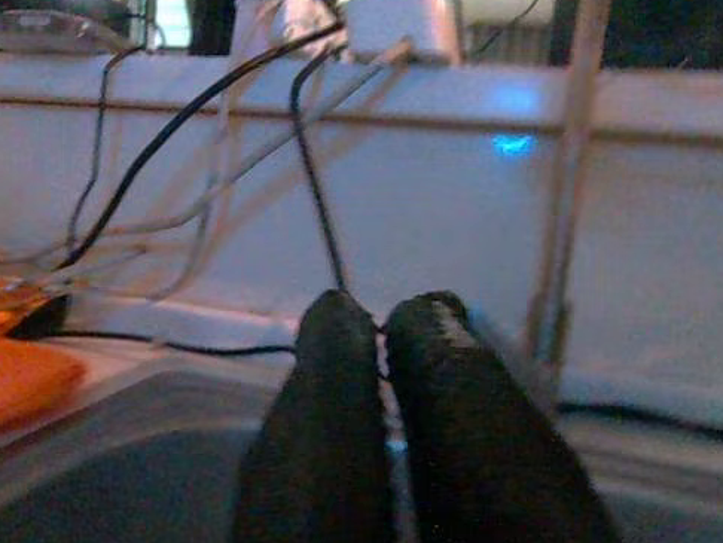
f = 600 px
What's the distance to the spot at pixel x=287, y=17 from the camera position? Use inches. Maybe 17.2 in.
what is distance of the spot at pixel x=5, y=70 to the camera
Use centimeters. It's about 48.7 cm away.
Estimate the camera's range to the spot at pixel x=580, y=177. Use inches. Roughly 14.0 in from the viewpoint.
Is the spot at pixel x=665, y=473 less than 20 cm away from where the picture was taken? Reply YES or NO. NO
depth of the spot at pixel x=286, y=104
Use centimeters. That's 42.8 cm.
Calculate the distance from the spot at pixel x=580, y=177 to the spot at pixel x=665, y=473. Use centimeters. About 17.4 cm.
